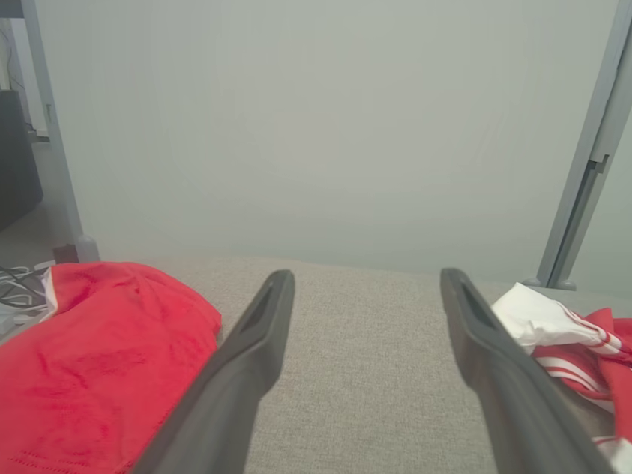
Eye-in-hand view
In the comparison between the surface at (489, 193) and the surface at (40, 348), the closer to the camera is the surface at (40, 348).
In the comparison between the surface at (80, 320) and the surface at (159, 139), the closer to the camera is the surface at (80, 320).
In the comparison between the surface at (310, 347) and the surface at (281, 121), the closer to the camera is the surface at (310, 347).
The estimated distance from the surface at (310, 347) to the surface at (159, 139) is 57.5 cm.
